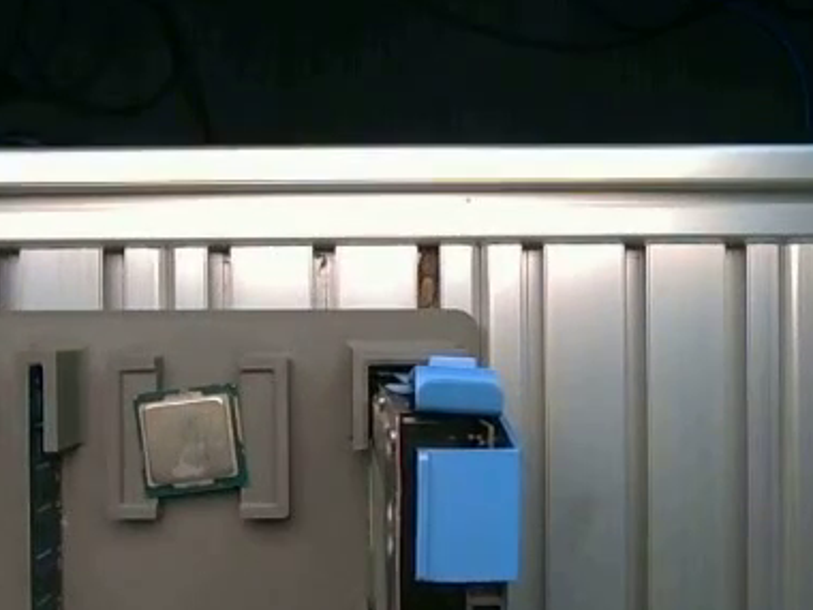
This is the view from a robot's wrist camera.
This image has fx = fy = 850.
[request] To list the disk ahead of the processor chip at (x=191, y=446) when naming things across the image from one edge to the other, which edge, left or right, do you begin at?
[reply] right
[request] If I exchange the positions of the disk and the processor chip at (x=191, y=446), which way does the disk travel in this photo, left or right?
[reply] left
